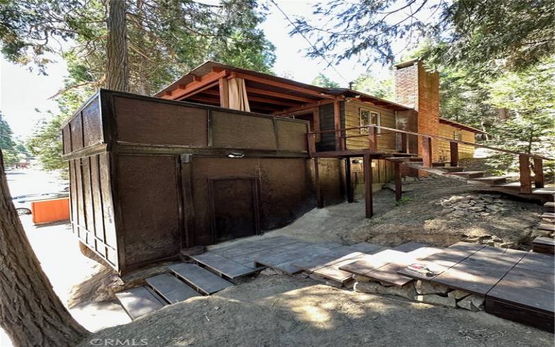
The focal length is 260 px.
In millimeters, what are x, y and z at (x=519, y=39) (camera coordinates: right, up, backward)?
(5836, 3231, -6297)

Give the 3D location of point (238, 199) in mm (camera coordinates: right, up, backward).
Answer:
(-1115, -740, -7441)

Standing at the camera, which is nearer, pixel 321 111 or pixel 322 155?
pixel 322 155

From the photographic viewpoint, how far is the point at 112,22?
9516mm

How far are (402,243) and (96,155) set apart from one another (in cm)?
725

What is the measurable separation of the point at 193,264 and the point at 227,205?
1.90 metres

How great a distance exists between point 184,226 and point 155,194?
1.03 m

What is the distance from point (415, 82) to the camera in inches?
486

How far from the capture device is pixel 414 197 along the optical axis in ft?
28.0

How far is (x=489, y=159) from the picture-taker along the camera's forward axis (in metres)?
10.5

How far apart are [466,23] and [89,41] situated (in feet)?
41.4

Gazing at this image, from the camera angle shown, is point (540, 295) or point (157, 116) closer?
point (540, 295)

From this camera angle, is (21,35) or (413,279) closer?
(413,279)

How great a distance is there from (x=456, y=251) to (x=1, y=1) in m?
13.1

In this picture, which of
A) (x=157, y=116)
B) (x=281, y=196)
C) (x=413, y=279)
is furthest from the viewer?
(x=281, y=196)

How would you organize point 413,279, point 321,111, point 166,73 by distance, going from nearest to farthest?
point 413,279 → point 321,111 → point 166,73

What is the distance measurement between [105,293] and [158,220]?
173cm

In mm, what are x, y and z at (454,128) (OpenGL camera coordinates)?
(11875, 3056, -17594)

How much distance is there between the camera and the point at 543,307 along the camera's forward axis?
2354 mm

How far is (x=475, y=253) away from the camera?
3.96 m

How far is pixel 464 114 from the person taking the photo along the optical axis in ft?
72.6

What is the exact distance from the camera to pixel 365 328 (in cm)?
274

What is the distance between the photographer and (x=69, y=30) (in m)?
9.31
